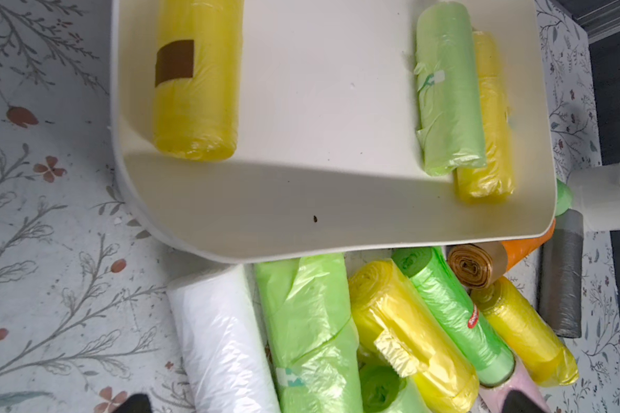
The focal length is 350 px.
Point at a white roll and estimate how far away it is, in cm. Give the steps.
Location: (237, 410)
Edge pixels: (194, 405), (273, 385)
Size in pixels = √((273 − 194)² + (405 − 385)²) = 81 px
Real size ≈ 4.0 cm
Distance = focal length × real size / size in pixels = 350 × 4.0 / 81 = 17.3 cm
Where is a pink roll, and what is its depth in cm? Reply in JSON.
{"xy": [493, 395], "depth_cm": 31.9}
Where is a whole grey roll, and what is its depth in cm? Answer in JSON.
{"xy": [559, 305], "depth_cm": 41.1}
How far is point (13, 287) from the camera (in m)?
0.164
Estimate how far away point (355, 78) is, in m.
0.298
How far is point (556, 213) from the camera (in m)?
0.436
